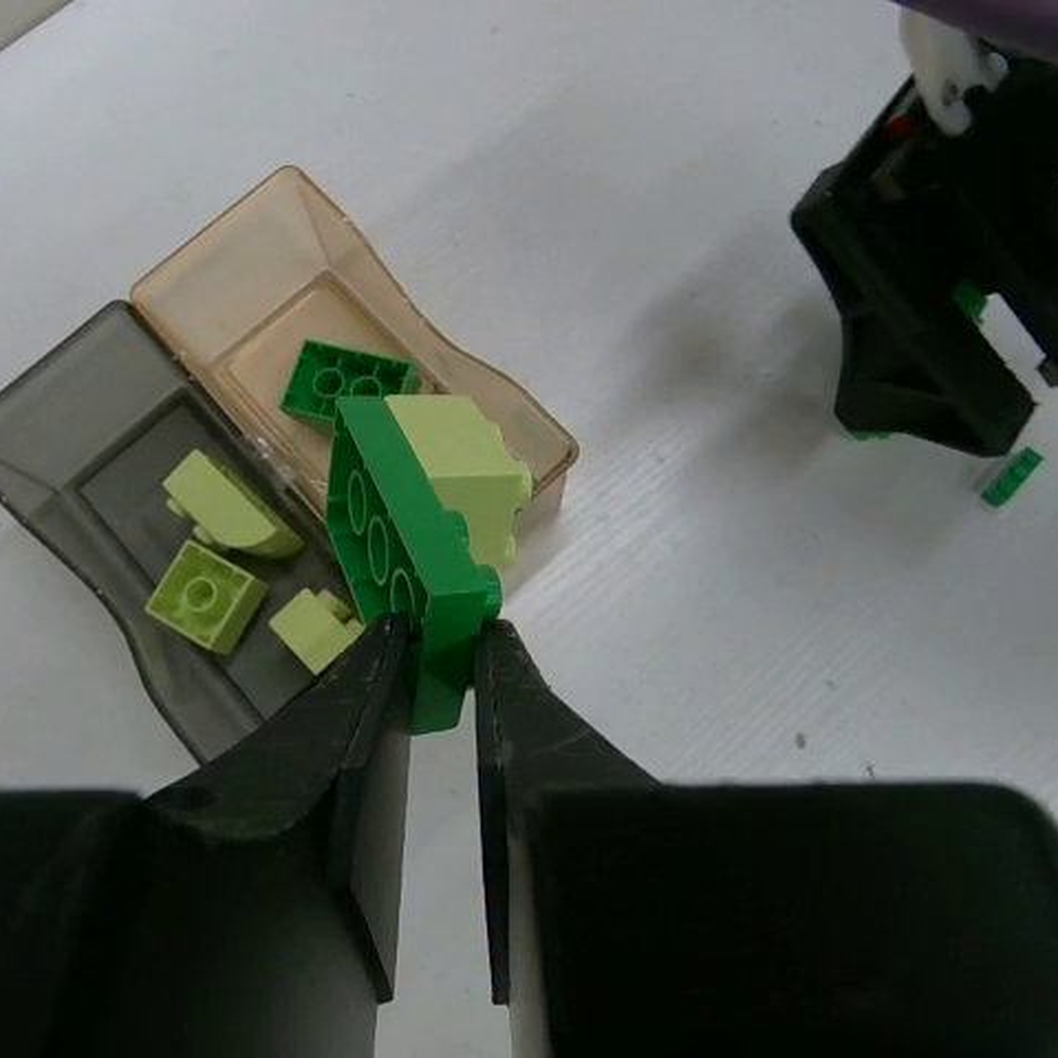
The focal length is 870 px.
The physical width of the tiny green lego at <208, 600> comes out to four centimetres.
